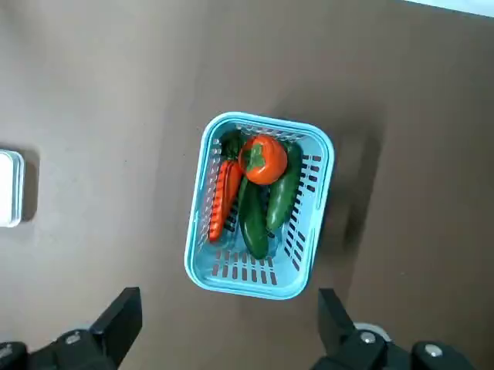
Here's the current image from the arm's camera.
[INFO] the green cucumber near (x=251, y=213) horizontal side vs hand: right
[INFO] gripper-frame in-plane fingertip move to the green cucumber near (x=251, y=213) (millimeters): right by 13, down by 46
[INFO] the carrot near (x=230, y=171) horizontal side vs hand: left
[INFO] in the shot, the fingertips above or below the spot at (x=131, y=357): above
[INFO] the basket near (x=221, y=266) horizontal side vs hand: left
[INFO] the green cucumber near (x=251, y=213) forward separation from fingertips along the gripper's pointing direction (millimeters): 411
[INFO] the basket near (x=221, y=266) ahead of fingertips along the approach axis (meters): 0.359
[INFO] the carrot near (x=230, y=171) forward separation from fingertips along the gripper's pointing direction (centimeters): 40.4
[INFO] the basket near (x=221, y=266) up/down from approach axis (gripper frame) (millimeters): down by 129
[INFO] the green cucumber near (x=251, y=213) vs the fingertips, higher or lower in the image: higher
